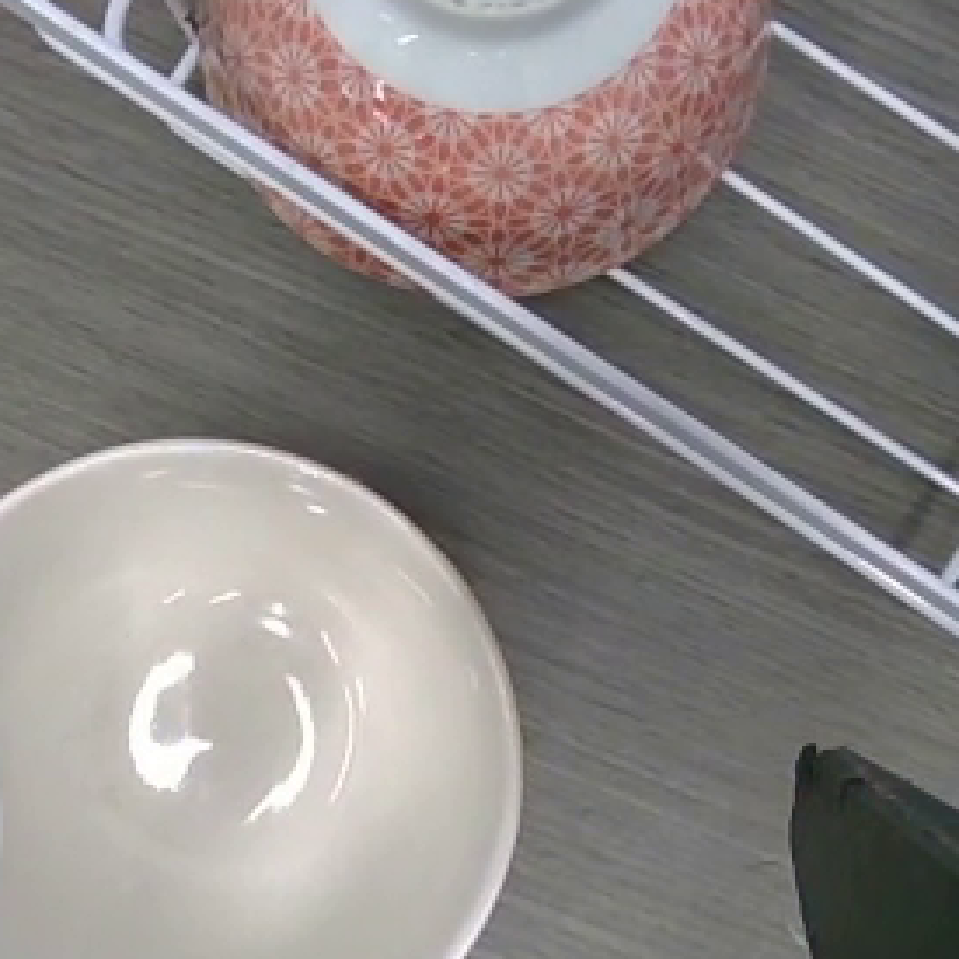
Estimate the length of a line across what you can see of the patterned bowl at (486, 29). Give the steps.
Physical size: about 10.6 cm
Edges: (204, 34), (765, 34)
Size in pixels = 765 - 204 = 561 px
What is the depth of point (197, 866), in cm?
29.2
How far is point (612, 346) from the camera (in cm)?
30.1
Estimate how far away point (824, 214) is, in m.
0.30
